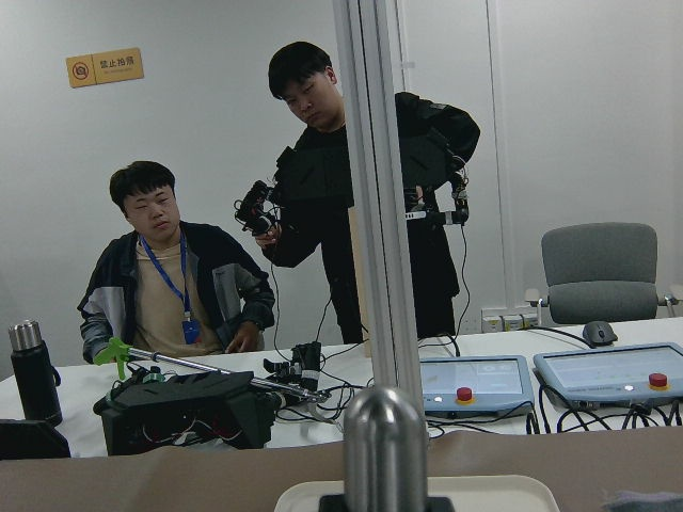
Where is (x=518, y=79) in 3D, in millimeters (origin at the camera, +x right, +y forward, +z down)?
(859, 2419, -859)

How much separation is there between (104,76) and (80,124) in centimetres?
28.4

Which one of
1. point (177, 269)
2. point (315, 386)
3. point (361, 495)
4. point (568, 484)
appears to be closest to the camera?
point (361, 495)

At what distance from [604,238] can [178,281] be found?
1.708m

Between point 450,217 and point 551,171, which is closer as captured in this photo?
point 450,217

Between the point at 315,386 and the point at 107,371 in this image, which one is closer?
the point at 315,386

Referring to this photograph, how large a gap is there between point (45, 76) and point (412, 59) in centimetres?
190.6

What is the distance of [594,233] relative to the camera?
2088 millimetres

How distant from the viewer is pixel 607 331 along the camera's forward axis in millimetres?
1197

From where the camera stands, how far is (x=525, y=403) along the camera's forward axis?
0.894 m

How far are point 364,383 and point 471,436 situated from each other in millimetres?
475

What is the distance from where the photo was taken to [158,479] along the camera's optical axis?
666 mm

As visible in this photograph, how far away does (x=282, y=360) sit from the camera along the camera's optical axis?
1329 millimetres

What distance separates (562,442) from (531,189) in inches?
81.13

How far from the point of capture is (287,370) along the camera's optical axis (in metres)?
1.082

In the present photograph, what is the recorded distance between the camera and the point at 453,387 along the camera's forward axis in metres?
0.990

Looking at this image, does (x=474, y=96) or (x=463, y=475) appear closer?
(x=463, y=475)

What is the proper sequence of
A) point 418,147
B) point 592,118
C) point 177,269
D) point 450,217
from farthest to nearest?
1. point 592,118
2. point 177,269
3. point 450,217
4. point 418,147

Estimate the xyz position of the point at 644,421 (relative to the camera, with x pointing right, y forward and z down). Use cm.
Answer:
(44.9, 73.4, 25.0)

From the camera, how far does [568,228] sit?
83.70 inches

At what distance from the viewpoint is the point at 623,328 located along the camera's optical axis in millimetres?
1262

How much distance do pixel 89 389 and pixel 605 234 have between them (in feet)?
6.513

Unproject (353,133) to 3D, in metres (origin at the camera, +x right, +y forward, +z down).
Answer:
(0.013, 0.594, -0.145)
